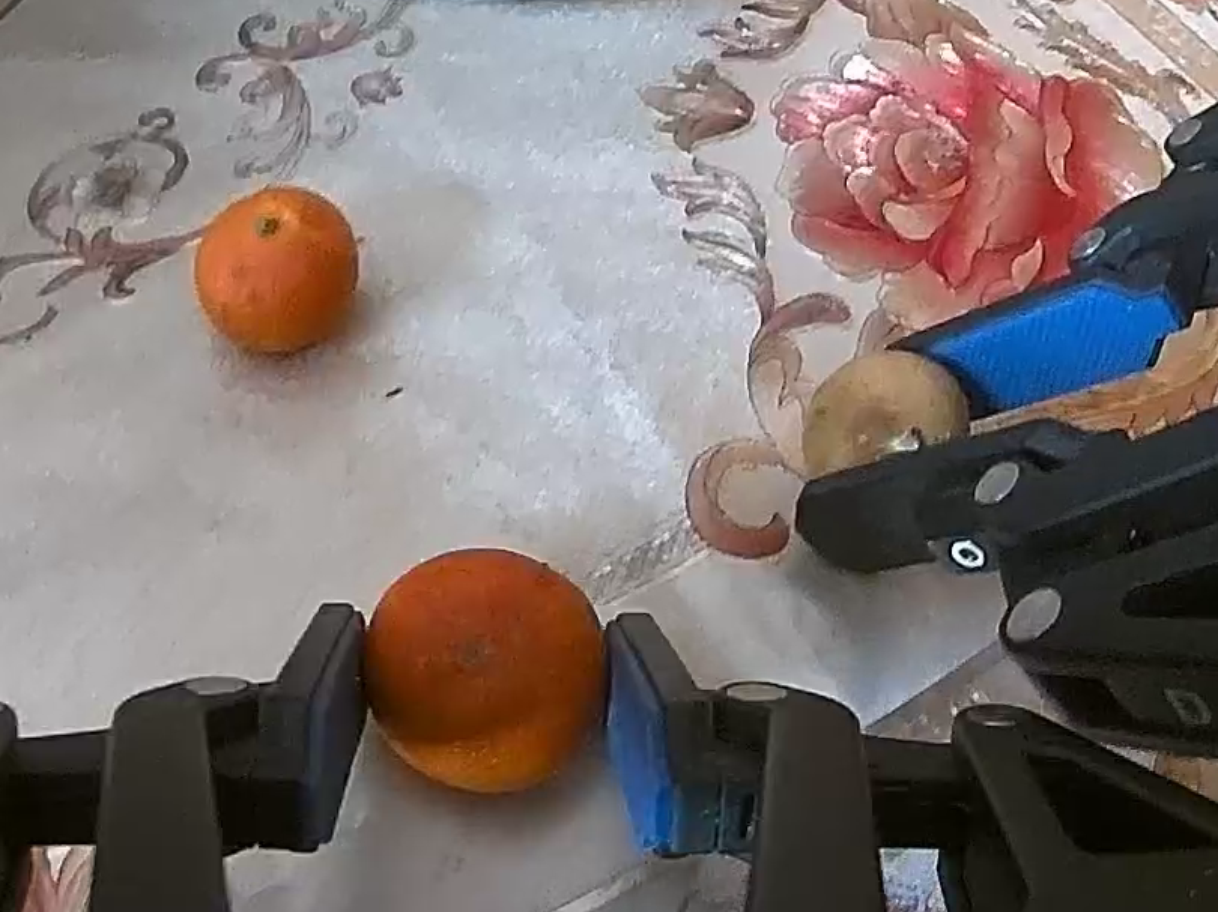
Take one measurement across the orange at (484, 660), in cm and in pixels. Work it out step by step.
Physical size: about 3.3 cm
Edge pixels: (484, 549), (484, 792)
Apparent size = 792 - 549 = 243 px
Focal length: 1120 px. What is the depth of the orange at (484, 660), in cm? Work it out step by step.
Depth = focal length * physical size / apparent size = 1120 * 3.3 / 243 = 15.2 cm
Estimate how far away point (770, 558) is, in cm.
18.5
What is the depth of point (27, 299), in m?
0.224
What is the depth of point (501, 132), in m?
0.248
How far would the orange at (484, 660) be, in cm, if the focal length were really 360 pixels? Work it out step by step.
Depth = focal length * physical size / apparent size = 360 * 3.3 / 243 = 4.9 cm
